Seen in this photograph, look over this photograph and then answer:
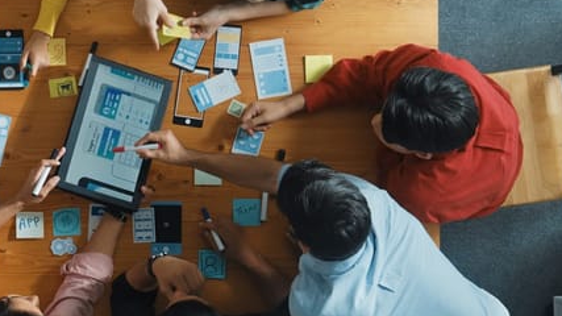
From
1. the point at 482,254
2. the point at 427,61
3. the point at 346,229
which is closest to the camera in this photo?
the point at 346,229

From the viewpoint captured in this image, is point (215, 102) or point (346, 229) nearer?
point (346, 229)

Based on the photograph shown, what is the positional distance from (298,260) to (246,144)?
41 cm

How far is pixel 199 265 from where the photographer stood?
6.05ft

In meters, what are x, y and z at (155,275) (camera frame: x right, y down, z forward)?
(-0.38, 0.36, 1.74)

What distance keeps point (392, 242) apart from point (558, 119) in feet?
3.14

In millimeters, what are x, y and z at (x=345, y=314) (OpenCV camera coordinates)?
(166, 403, 1513)

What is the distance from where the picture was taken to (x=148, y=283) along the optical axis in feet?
5.80

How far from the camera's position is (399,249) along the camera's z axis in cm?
162

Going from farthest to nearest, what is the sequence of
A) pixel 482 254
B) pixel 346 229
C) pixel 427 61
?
pixel 482 254 > pixel 427 61 > pixel 346 229

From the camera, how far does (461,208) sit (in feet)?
6.09

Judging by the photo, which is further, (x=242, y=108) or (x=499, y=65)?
(x=499, y=65)

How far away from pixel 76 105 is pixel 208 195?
0.50 metres

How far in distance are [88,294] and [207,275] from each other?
37 centimetres

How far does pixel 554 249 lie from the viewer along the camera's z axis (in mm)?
2810

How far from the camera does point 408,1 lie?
1910 mm

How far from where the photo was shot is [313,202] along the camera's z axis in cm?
148

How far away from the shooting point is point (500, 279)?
110 inches

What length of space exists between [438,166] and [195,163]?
29.3 inches

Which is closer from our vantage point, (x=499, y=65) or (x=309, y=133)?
(x=309, y=133)

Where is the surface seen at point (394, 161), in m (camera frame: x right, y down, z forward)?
(0.36, 0.01, 1.87)

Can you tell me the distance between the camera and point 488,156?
180 cm

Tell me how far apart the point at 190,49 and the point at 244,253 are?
2.21 feet
